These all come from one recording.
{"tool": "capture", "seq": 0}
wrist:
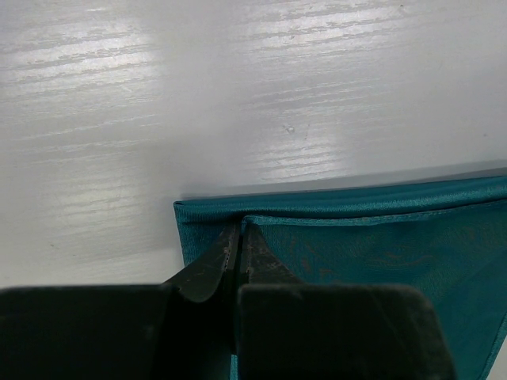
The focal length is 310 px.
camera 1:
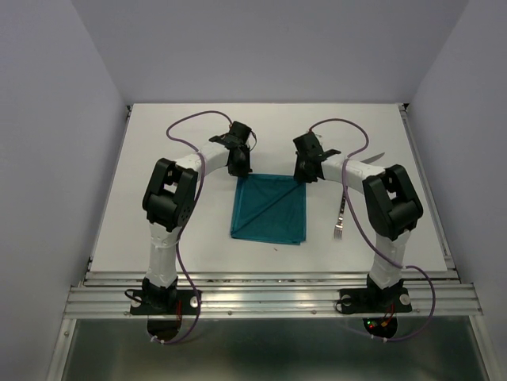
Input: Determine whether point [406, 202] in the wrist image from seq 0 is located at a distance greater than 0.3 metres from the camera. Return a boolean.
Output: False
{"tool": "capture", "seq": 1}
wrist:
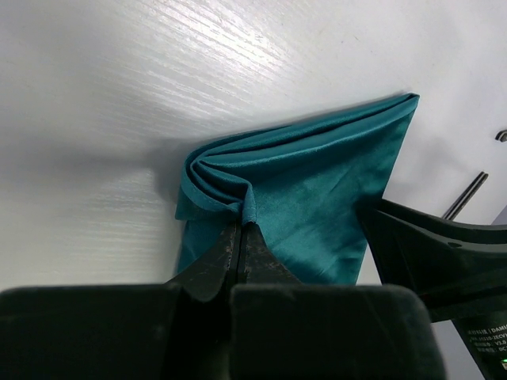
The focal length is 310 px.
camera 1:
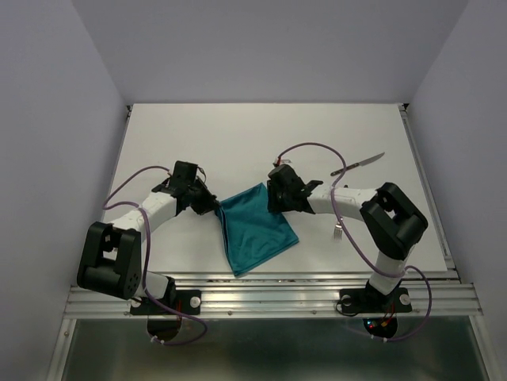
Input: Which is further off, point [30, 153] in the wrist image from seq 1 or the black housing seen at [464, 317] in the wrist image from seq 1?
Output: The black housing seen at [464, 317] in the wrist image from seq 1
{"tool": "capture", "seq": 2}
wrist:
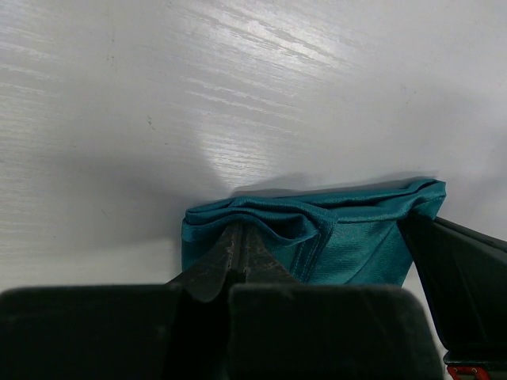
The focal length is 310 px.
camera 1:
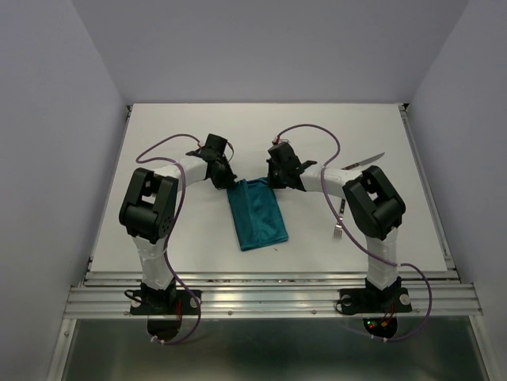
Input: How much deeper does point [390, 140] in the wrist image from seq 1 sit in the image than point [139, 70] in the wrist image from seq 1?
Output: 0.126 metres
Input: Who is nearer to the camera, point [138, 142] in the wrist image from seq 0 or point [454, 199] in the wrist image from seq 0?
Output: Point [138, 142] in the wrist image from seq 0
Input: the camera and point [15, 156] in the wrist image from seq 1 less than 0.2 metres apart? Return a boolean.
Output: True
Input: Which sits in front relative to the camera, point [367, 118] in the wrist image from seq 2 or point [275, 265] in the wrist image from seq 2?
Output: Point [275, 265] in the wrist image from seq 2
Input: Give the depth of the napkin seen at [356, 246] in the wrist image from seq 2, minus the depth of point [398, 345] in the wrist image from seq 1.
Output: 0.161 metres
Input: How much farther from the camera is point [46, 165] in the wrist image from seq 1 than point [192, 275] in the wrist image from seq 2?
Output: 0.044 metres
